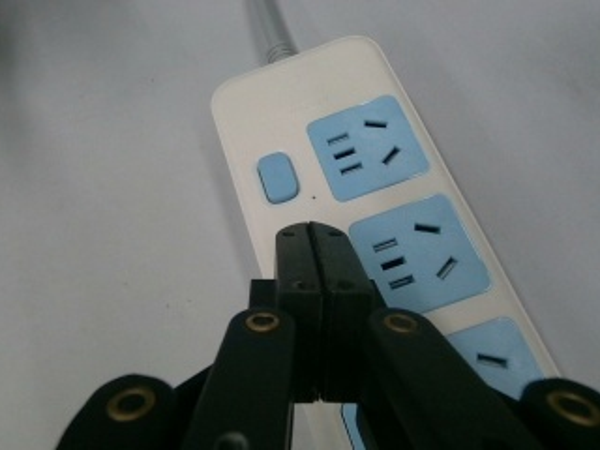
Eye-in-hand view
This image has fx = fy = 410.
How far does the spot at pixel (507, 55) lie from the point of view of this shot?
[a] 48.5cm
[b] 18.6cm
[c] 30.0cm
b
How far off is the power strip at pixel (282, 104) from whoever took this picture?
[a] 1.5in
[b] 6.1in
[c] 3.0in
b
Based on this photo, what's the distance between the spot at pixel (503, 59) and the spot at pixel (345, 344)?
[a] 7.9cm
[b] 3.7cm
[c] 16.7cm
c
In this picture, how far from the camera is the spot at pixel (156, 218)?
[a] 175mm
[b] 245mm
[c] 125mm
a
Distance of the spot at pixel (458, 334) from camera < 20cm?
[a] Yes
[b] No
a
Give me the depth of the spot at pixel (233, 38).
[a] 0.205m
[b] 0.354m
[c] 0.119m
a
